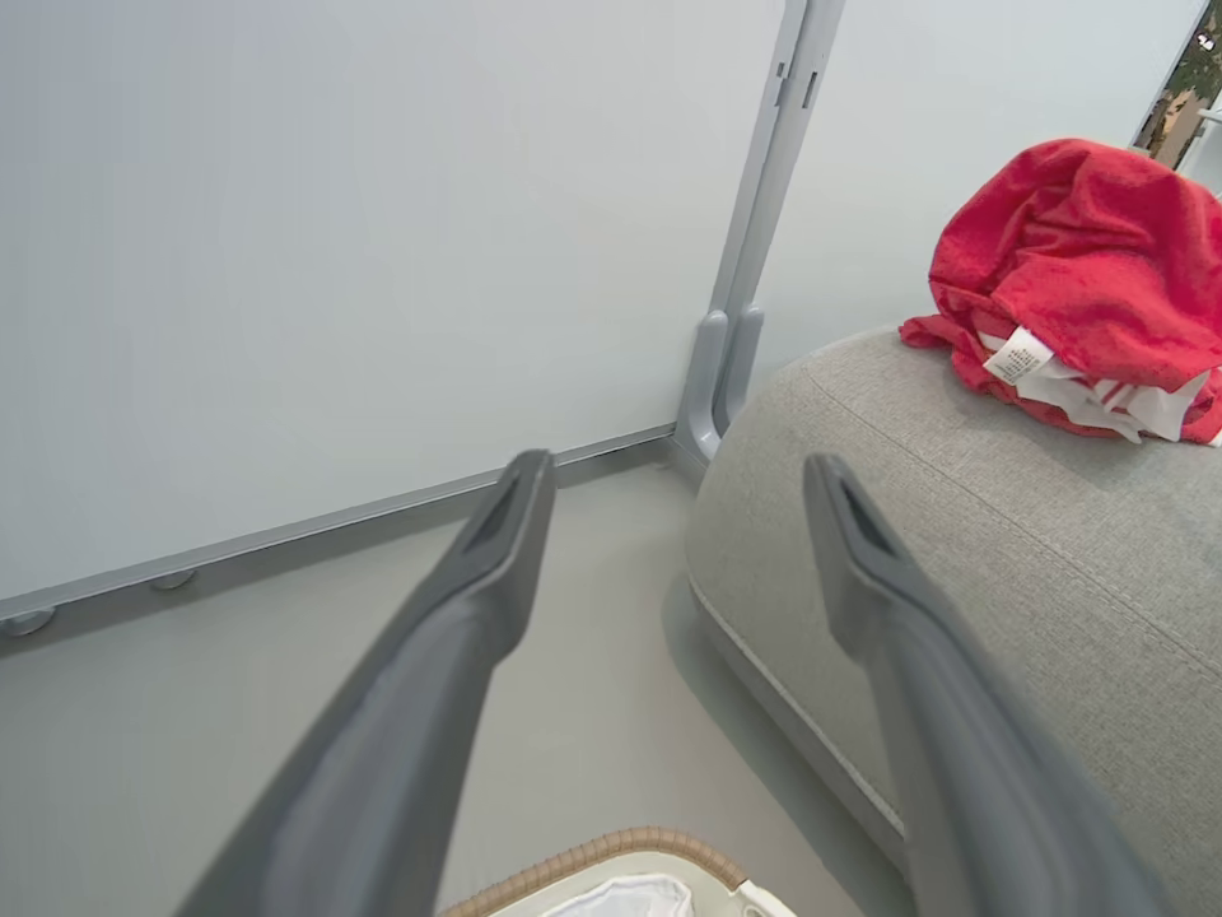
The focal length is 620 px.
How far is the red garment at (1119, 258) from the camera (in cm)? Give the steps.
Real size ≈ 15.3 cm
Endpoints: (1037, 418), (1166, 168)
Size in pixels = √((1166 - 1037)² + (418 - 168)²) = 281 px
Distance = focal length · real size / size in pixels = 620 · 15.3 / 281 = 33.8 cm
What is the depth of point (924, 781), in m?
0.062
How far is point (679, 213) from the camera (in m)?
0.630
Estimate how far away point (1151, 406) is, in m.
0.343
